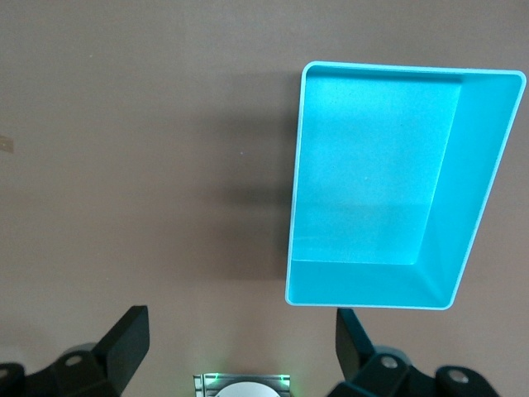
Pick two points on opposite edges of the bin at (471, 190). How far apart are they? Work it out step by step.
True size ≈ 25.4 cm
Edge pixels: (294, 180), (489, 194)
Size in pixels = √((489 − 294)² + (194 − 180)²) = 196 px
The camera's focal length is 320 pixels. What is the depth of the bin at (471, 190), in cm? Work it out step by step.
Depth = focal length × true size / size in pixels = 320 × 25.4 / 196 = 41.5 cm
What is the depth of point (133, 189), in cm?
49.3
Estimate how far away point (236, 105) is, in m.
0.45
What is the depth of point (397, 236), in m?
0.52
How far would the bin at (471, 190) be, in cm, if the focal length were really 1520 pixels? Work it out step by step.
Depth = focal length × true size / size in pixels = 1520 × 25.4 / 196 = 197.0 cm
